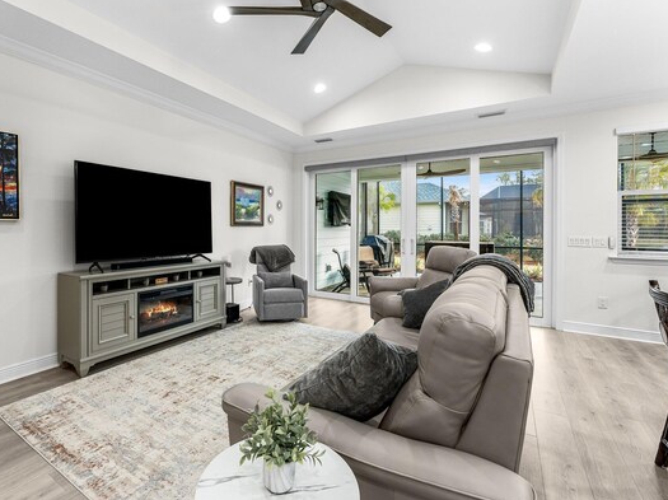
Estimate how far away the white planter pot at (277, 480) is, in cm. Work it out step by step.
Edge pixels: (262, 478), (295, 478)
Actual size ≈ 8.5 cm
Apparent size = 295 - 262 = 33 px
Focal length ≈ 350 px
Depth = focal length * actual size / apparent size = 350 * 8.5 / 33 = 90.2 cm
